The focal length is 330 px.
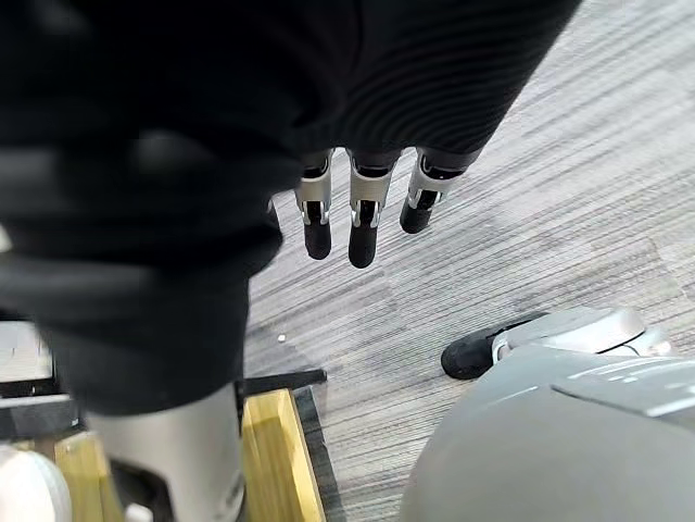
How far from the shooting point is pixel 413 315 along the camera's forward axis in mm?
569

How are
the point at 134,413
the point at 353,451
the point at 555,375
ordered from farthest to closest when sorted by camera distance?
1. the point at 353,451
2. the point at 555,375
3. the point at 134,413

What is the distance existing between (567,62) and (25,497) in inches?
32.34

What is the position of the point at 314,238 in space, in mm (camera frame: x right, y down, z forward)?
(-12, -18, 170)

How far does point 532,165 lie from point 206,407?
1.991 feet

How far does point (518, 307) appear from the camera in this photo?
0.502m

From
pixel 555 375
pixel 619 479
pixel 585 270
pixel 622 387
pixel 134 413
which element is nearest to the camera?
pixel 134 413

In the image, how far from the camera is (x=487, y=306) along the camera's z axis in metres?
0.522

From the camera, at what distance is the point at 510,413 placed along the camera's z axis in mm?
131

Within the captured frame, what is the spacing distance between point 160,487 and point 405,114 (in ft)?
0.285

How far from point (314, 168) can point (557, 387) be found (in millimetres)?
134

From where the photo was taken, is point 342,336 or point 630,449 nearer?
point 630,449

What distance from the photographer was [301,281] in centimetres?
67.8

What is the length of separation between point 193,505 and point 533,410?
12.0 cm

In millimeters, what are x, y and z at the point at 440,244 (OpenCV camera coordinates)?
(180, -50, 569)

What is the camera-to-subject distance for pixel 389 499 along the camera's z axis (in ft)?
1.765

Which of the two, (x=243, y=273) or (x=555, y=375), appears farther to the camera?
(x=555, y=375)

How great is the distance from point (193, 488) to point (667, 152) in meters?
0.663

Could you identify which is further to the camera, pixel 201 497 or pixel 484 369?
pixel 484 369

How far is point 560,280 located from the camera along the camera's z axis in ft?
1.592

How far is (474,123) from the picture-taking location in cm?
7.7

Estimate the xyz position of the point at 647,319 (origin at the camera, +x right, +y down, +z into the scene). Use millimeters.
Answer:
(420, 63, 436)

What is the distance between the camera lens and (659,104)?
0.462 metres
